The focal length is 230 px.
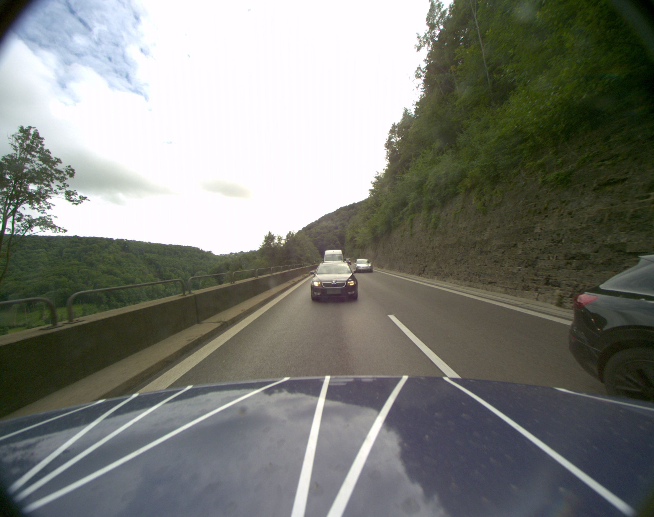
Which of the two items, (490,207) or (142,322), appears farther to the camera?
(490,207)

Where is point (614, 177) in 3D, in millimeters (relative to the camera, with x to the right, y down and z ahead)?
(6833, -1995, 5478)

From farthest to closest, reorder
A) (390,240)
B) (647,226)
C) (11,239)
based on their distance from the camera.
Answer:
1. (390,240)
2. (11,239)
3. (647,226)

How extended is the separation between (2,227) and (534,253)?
3140cm

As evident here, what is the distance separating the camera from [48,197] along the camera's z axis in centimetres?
1969

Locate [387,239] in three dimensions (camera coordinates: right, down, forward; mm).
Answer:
(7818, -2898, 30397)

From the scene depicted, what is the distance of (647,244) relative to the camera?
4640 mm

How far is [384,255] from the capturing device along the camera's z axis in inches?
1167

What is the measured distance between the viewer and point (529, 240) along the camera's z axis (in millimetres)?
7478

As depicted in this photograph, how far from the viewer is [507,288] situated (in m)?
3.40

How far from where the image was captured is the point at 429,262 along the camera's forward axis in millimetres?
15042

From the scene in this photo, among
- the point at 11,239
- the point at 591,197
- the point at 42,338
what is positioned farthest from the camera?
the point at 11,239

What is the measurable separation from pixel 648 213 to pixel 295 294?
417 inches

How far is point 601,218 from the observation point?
556 cm

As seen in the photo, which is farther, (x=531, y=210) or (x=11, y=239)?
(x=11, y=239)

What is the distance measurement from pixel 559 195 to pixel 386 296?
6.26 m

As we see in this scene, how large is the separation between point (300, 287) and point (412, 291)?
661cm

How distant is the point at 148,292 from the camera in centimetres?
439

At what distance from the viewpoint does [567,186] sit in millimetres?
6547

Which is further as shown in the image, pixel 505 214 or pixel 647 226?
pixel 505 214

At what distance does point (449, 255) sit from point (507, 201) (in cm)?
415

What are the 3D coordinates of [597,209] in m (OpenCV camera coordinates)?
(6.64, -1.28, 5.66)

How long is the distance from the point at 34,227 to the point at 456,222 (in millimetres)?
30598
